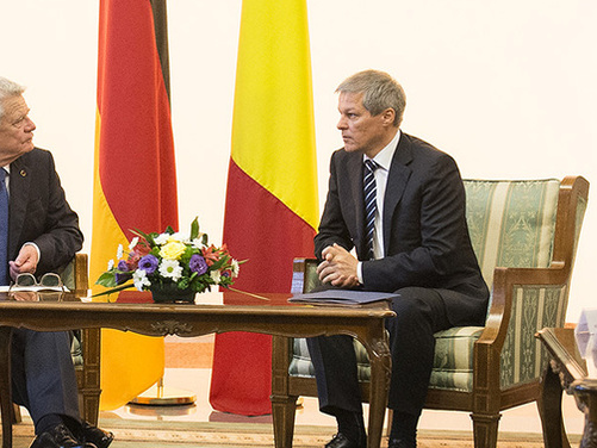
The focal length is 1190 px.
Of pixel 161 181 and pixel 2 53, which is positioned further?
pixel 2 53

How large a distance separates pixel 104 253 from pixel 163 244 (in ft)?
5.16

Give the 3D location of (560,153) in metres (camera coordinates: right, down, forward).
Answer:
(1.30, -0.35, 6.06)

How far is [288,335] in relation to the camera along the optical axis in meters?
3.03

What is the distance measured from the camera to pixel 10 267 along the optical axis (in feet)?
12.6

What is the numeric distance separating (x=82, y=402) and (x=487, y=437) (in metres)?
1.29

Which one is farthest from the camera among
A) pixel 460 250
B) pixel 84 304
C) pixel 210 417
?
pixel 210 417

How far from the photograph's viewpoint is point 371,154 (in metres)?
3.92

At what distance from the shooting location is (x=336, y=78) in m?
6.09

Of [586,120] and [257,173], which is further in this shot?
[586,120]

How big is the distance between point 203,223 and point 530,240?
2.31 meters

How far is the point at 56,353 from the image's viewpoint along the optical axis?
3.51 metres

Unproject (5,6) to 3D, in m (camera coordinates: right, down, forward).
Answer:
(-1.53, -1.14, 6.11)

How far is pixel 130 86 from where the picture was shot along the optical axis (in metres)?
4.70

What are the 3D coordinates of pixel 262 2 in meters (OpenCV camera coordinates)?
(-0.14, -0.90, 4.81)

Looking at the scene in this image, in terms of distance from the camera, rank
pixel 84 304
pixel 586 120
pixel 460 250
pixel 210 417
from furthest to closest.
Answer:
pixel 586 120, pixel 210 417, pixel 460 250, pixel 84 304

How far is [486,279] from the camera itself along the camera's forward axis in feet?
13.9

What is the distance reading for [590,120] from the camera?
604 centimetres

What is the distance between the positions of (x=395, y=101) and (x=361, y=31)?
234 cm

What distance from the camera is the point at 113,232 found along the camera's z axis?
4.69 metres

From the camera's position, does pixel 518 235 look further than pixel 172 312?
Yes

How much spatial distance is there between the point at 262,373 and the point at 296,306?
1.63 metres

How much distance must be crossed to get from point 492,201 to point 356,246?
62 centimetres
